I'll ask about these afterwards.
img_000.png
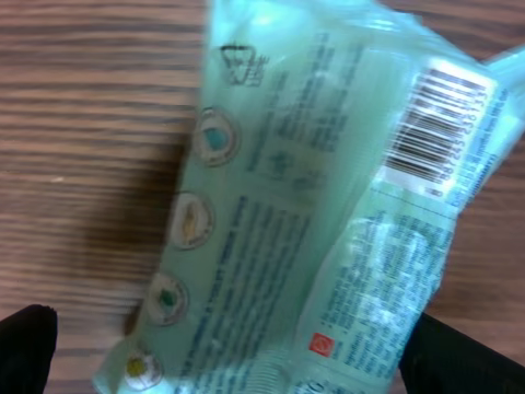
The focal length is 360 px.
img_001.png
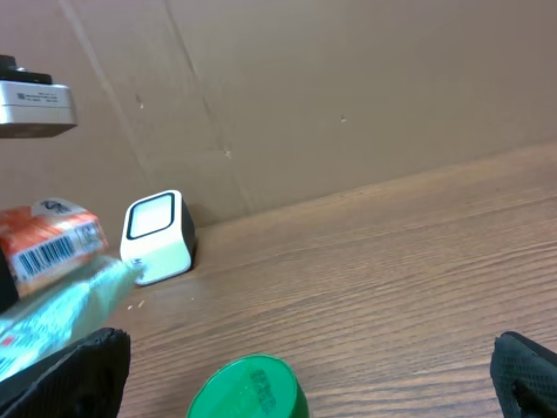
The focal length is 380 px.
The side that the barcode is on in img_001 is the left.
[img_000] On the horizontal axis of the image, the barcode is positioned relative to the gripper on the right.
